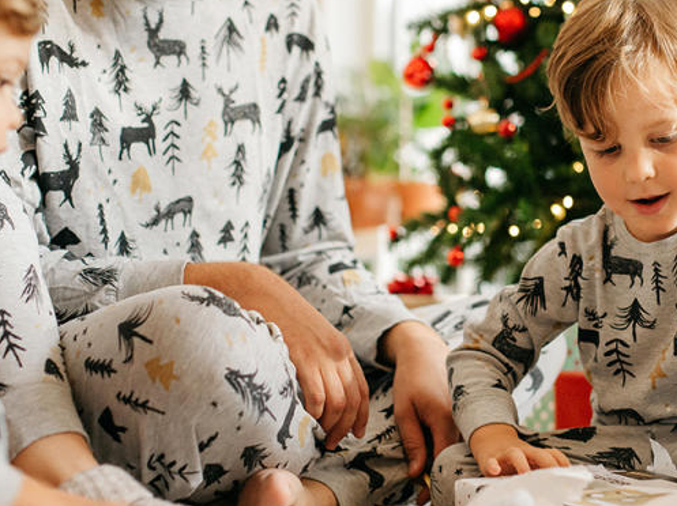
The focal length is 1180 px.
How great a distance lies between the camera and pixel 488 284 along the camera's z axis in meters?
2.67

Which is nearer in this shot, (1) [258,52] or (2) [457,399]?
(2) [457,399]

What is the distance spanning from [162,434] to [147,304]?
5.2 inches

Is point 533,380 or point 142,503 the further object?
point 533,380

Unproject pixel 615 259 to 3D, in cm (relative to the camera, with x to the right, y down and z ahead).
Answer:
(33, 1, 139)

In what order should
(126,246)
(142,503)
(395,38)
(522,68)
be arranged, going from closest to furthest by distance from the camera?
(142,503) → (126,246) → (522,68) → (395,38)

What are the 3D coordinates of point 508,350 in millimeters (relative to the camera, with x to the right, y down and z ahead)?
(212, 121, 1459)

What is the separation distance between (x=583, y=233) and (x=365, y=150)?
3.70 metres

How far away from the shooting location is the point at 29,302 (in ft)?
3.84

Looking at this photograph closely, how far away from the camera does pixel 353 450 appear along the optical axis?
1448 mm

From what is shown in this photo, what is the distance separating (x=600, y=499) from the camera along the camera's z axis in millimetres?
1085

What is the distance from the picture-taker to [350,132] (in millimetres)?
5077

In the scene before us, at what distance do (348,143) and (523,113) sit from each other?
2913 mm

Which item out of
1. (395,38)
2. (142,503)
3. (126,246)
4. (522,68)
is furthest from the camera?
(395,38)

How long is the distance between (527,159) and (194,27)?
79cm

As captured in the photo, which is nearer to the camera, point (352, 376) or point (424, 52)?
point (352, 376)

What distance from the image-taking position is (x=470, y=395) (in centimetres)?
137

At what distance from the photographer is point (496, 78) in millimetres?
2198

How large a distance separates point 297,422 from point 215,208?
1.38 feet

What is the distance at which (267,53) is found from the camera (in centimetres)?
169

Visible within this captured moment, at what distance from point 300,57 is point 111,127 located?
1.13 feet

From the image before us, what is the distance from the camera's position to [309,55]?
5.69 feet

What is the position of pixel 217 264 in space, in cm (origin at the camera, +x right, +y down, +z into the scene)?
(-14, 1, 139)
